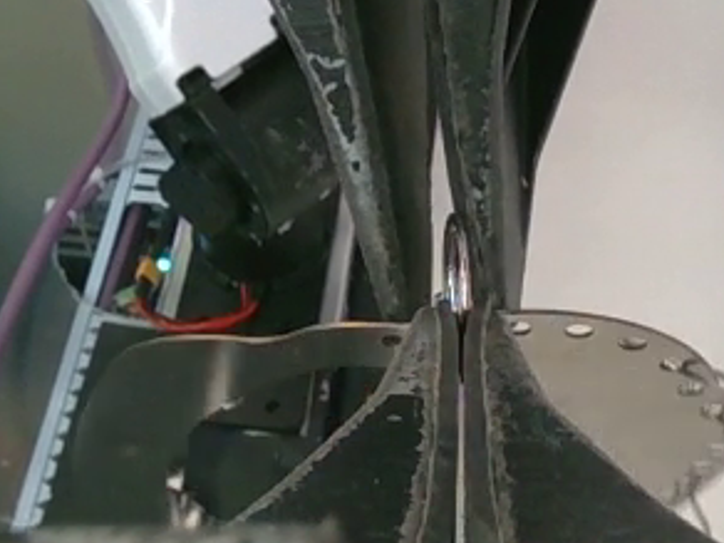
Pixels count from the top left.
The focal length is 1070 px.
Operator: Checking: how far is pixel (179, 65) from my camera right now? Use centimeters.
Robot: About 42.0cm.
Operator: I'm trying to tell which is farther from the camera, pixel (241, 154) or pixel (432, 221).
Robot: Pixel (241, 154).
Operator: Depth-wise, which is further back, pixel (80, 492) or pixel (115, 85)?
Robot: Pixel (115, 85).
Operator: Tell me if pixel (603, 249) is nearer to the camera than 100cm.
Robot: Yep.
Operator: How far into the scene is pixel (130, 358), counting from the camera? Use centimeters.
Robot: About 52.9cm.
